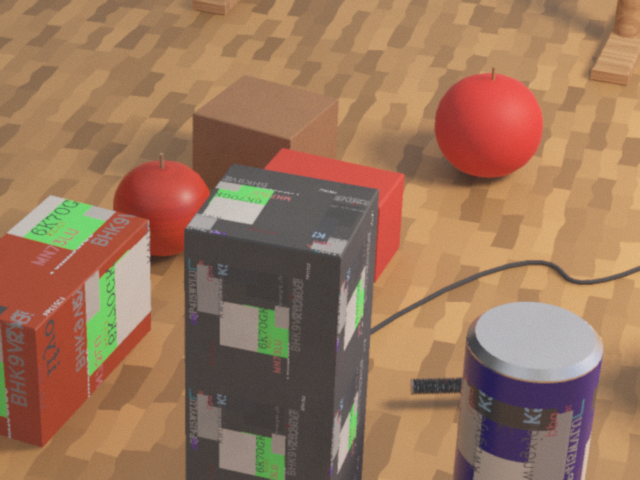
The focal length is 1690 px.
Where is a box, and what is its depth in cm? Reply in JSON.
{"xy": [67, 310], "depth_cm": 91.2}
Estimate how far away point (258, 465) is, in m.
0.782
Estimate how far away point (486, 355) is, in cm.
80.2
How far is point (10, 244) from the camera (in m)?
0.955
